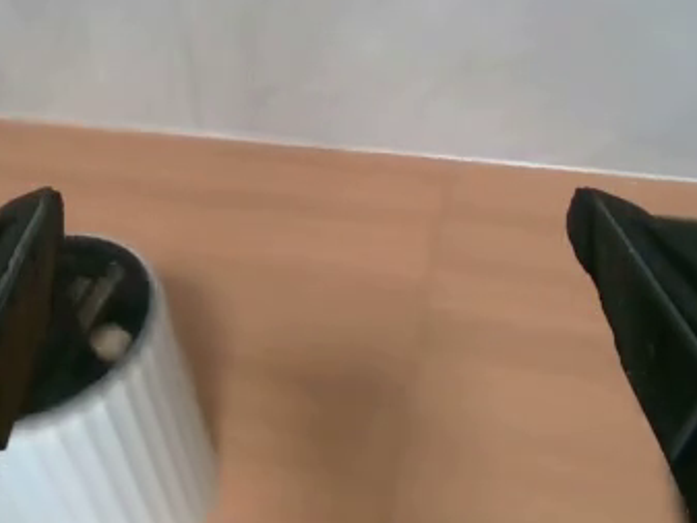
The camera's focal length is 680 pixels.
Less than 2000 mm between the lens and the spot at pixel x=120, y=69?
yes
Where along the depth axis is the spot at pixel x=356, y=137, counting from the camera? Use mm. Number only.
806
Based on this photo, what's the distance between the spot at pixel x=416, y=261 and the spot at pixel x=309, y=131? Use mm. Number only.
233
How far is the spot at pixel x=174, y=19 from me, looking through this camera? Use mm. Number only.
753
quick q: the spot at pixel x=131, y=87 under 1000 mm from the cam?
yes
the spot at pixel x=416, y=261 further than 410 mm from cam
yes
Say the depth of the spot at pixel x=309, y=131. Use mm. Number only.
817
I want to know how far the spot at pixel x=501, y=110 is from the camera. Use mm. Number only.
747
